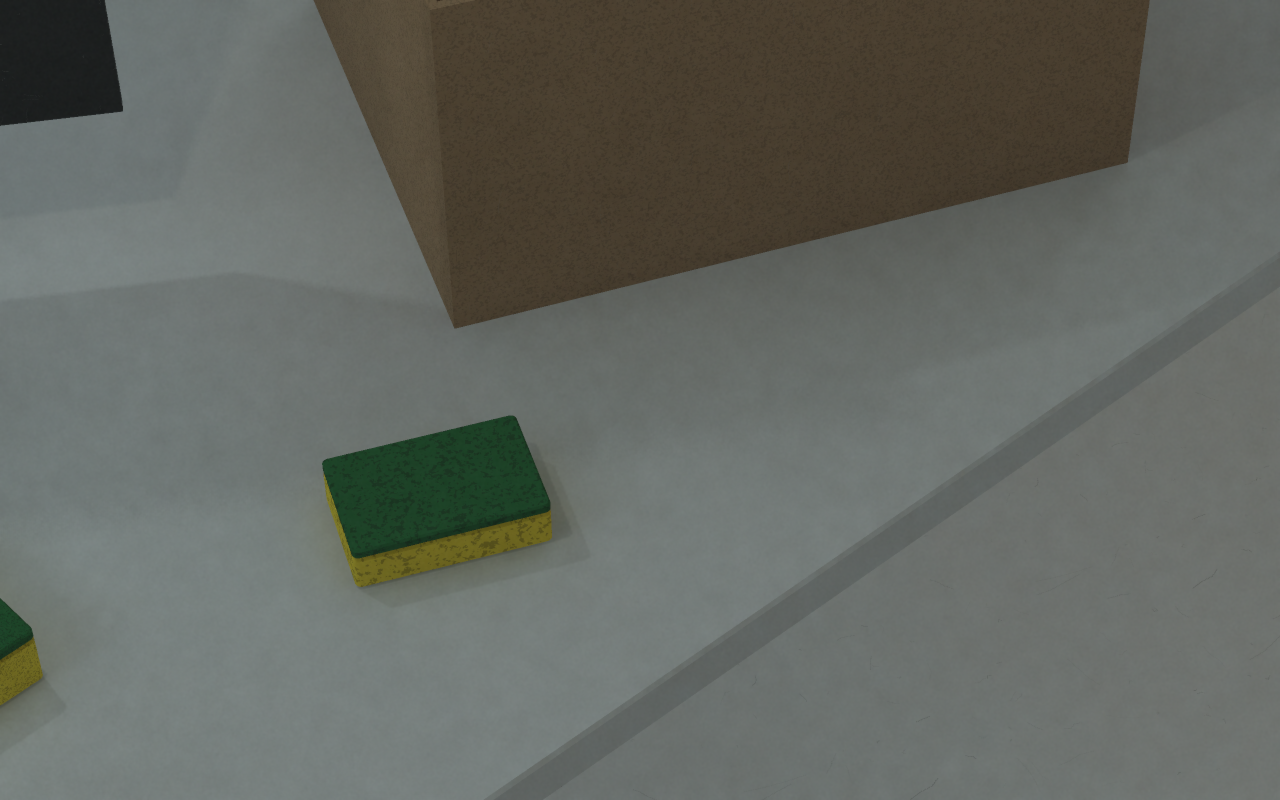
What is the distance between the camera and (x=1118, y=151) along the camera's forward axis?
174.6 cm

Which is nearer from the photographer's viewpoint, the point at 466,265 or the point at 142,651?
the point at 142,651

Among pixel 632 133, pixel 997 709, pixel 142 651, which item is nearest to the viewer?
pixel 142 651

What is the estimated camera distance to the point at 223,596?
5.047ft

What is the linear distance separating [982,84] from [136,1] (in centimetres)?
53.3

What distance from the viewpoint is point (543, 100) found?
157.5cm

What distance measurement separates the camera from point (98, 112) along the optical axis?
162.2cm

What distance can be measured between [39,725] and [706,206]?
45.6 centimetres

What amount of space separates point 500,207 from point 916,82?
0.235 m

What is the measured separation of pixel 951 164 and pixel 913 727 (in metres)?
0.782

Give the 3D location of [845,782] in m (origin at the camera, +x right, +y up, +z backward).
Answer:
(0.157, -0.292, -2.352)

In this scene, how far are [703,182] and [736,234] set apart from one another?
0.048 metres

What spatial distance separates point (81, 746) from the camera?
1.474m

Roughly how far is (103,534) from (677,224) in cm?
35.1

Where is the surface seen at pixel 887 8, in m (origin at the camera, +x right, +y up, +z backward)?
(0.129, 0.205, -1.610)

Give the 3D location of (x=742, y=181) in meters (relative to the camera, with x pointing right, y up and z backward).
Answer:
(0.055, 0.118, -1.663)

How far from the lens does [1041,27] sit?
1657mm

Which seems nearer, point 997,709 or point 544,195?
point 544,195

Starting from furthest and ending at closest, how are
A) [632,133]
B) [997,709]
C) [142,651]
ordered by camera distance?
1. [997,709]
2. [632,133]
3. [142,651]

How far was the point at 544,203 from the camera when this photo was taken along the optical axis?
1626 millimetres

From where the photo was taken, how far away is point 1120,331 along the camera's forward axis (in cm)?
166.1

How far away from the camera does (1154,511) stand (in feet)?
8.334
